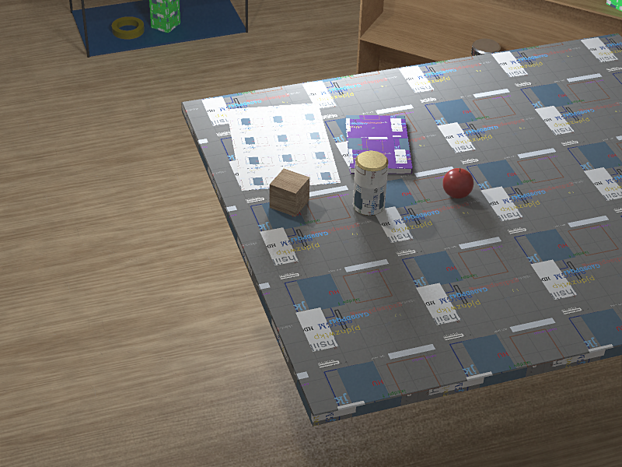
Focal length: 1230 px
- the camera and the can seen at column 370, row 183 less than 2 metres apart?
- nope
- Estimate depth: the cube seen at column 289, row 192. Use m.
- roughly 2.48 metres
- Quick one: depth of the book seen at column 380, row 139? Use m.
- roughly 2.69 metres
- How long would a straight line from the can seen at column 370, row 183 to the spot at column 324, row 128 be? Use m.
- roughly 0.33 metres
